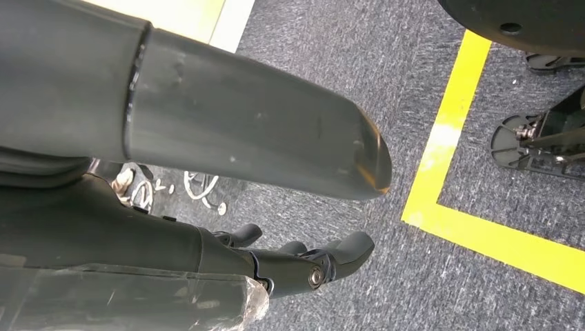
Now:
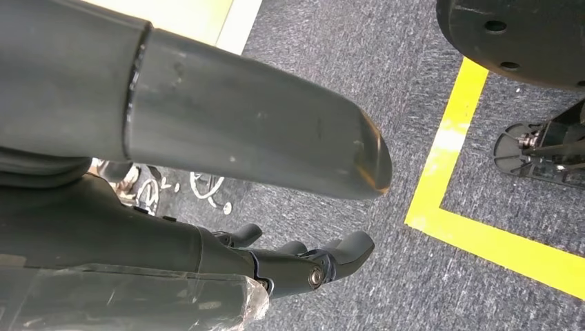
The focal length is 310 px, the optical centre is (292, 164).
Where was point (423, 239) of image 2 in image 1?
[421, 236]
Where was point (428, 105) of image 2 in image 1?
[423, 99]
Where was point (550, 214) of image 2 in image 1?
[549, 208]
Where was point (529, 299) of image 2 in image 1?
[530, 295]
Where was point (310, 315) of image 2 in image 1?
[306, 316]
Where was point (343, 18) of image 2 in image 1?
[336, 15]
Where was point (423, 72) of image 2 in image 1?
[418, 66]
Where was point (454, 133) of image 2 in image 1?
[450, 128]
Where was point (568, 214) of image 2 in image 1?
[568, 207]
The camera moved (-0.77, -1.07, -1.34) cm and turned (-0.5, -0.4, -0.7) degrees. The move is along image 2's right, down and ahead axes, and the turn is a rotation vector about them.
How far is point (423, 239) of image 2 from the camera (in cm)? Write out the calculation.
In image 1: (421, 236)
Lens distortion: small
With the camera's turn undone = (421, 236) rotated by (0.5, 0.4, 0.7) degrees = (422, 235)
Shift in y = 235 − 239 = -4 px, too small to triangulate
Depth ≈ 55.1 cm
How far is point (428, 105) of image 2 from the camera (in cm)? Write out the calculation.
In image 1: (423, 99)
Lens distortion: small
With the camera's turn undone = (423, 99) rotated by (0.5, 0.4, 0.7) degrees = (427, 98)
Shift in y = 98 − 105 = -7 px, too small to triangulate
Depth ≈ 59.1 cm
